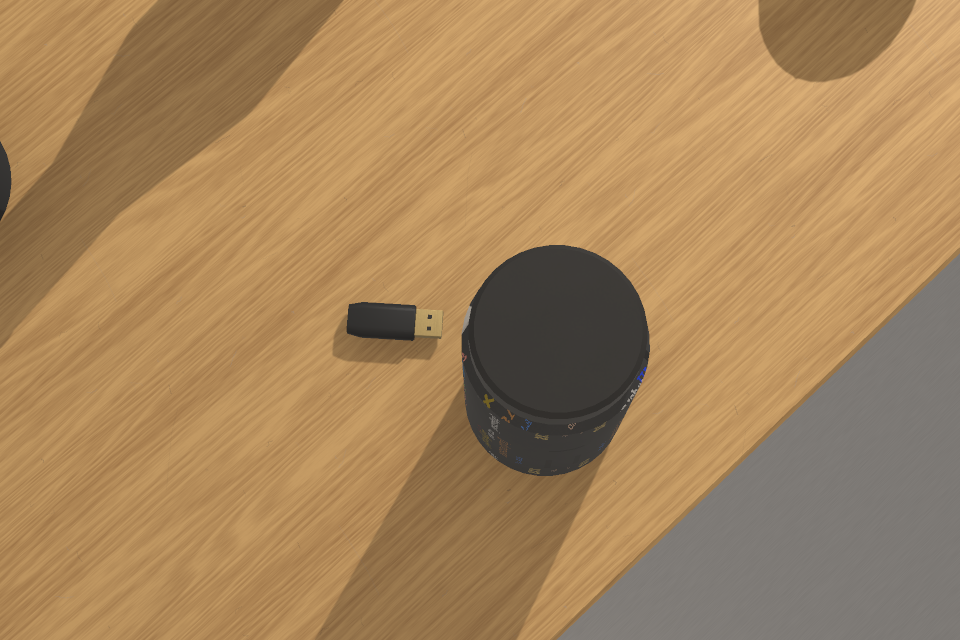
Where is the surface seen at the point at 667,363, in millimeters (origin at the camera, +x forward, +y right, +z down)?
(650, 83, 19)

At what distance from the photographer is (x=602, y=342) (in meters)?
0.519

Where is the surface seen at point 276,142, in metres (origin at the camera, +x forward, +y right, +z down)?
(0.676, -0.093, -0.082)

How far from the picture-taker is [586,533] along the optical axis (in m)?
0.632

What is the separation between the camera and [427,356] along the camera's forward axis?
65.1 centimetres

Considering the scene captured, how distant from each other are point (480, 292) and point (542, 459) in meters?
0.094

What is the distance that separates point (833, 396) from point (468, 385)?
923 millimetres

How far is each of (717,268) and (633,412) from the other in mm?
77

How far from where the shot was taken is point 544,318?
0.521m

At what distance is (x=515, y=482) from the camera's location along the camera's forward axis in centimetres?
63.7

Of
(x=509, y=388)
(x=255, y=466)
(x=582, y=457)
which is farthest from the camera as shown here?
(x=255, y=466)

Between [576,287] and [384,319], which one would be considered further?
[384,319]

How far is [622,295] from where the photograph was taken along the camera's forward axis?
20.59 inches

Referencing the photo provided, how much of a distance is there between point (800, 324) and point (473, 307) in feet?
0.640

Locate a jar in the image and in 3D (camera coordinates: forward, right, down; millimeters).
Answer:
[552, 358], at (518, 26, 14)

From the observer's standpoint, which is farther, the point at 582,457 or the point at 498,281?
the point at 582,457

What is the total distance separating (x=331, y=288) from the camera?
0.659 meters

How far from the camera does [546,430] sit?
530mm
